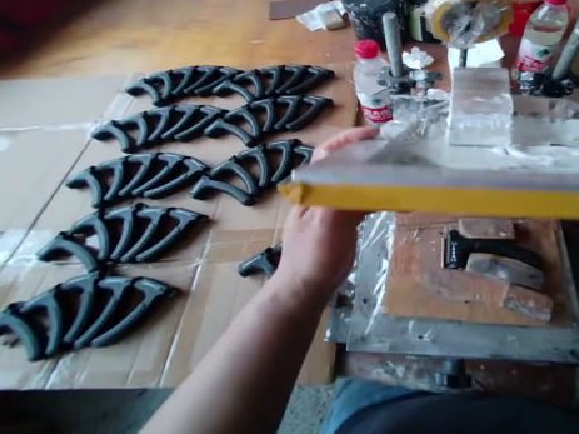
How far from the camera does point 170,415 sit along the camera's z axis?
11.75 inches

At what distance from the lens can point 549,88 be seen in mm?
373

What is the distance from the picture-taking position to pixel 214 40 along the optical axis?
37.27 inches

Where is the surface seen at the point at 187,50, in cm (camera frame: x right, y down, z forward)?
(-25.2, -52.8, 94.8)

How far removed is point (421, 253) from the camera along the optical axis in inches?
18.35

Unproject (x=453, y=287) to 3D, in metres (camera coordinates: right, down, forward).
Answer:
(0.180, 0.107, 0.442)

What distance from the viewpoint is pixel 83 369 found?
2.058 ft

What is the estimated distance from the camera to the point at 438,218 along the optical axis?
0.481 metres

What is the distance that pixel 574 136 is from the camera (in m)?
0.301

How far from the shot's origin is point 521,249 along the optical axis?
0.420 meters

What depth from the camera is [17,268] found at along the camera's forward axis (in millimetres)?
738

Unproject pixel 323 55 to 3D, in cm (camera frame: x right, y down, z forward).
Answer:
(5.7, -46.6, 80.3)

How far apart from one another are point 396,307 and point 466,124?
11.03 inches
